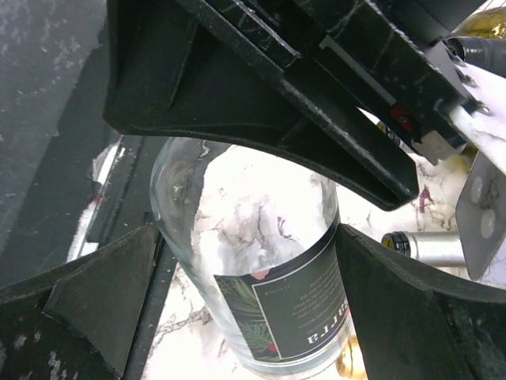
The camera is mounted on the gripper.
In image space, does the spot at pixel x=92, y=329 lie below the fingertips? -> yes
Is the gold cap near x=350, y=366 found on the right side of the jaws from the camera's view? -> yes
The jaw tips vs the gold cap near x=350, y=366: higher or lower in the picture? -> higher
